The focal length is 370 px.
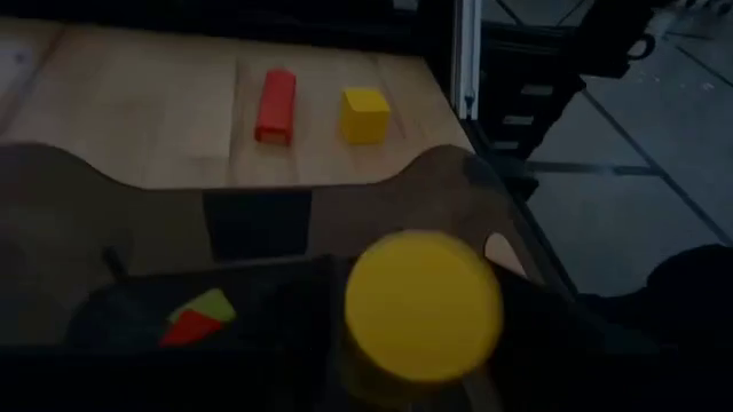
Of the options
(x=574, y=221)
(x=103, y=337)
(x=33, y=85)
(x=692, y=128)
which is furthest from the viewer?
(x=692, y=128)

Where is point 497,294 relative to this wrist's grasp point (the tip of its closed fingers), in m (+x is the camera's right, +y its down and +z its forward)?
(0.016, -0.002, -0.034)

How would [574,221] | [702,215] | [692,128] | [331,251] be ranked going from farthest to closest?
[692,128] → [702,215] → [574,221] → [331,251]

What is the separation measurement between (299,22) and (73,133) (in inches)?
8.85

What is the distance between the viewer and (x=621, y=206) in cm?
174.1

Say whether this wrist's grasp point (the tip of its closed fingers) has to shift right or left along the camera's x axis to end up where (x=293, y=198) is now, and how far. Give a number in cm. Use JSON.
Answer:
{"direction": "left", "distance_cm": 4.6}

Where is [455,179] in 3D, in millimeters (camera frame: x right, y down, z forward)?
(42, -15, 180)

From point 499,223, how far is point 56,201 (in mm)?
184

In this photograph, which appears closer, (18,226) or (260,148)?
(18,226)

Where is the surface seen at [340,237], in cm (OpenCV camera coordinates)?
(-1.5, 1.5, 20.2)

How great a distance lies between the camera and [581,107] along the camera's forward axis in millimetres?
2368

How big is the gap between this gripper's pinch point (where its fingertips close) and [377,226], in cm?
9.5

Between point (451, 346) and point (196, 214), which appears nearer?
point (451, 346)

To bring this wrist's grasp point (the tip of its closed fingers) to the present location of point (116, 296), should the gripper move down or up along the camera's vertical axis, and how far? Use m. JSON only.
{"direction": "down", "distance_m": 0.023}

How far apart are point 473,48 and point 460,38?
0.015 metres

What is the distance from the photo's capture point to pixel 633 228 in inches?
64.86

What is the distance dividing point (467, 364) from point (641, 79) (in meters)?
3.675

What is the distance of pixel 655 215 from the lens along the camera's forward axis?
1.745 meters

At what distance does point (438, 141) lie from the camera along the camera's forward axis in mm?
316

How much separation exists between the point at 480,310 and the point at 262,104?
255mm

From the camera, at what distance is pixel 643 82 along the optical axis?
9.342ft

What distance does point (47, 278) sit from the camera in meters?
0.150

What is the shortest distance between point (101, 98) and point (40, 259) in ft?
0.566

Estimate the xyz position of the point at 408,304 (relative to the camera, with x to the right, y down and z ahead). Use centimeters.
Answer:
(0.8, 1.8, 7.1)

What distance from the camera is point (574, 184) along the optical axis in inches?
70.03

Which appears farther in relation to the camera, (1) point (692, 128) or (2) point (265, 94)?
(1) point (692, 128)

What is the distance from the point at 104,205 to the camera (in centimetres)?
15.3
